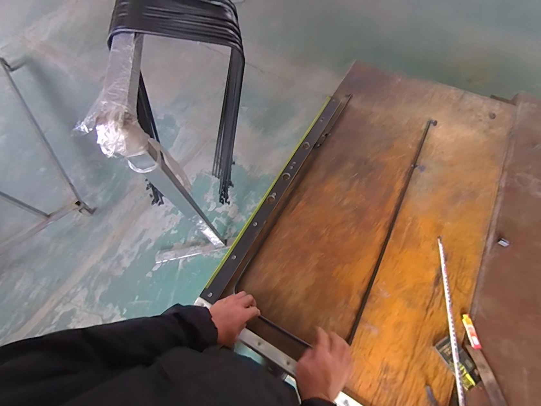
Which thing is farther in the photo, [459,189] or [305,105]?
[305,105]

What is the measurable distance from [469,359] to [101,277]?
5.577 ft

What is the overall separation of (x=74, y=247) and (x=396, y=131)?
1894 millimetres

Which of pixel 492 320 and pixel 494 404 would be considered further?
pixel 492 320

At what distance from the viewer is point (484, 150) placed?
883 mm

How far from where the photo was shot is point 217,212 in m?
1.625

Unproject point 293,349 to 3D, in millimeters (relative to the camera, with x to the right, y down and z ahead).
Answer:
(59, 373, 642)

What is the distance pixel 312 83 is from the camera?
2.140 m

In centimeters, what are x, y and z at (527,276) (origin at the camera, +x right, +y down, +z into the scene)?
(69.7, 19.9, 68.5)

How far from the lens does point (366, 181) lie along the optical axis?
0.846 meters

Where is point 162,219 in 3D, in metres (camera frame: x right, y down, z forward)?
(-0.697, 0.107, 1.636)

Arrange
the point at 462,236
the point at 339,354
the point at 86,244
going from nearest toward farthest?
1. the point at 339,354
2. the point at 462,236
3. the point at 86,244

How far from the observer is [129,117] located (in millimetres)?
483

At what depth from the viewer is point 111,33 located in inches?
23.34

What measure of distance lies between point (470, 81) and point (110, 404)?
8.881 ft

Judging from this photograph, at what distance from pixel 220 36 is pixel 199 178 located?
1.128 metres

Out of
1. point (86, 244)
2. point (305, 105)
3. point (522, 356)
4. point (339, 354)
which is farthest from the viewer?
point (305, 105)

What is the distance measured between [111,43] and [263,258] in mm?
657

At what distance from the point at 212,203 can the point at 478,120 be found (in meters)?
1.393

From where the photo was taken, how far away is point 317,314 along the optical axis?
67.4 cm

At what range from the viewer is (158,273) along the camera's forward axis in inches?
57.74

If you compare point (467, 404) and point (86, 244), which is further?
point (86, 244)

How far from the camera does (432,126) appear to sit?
36.86 inches
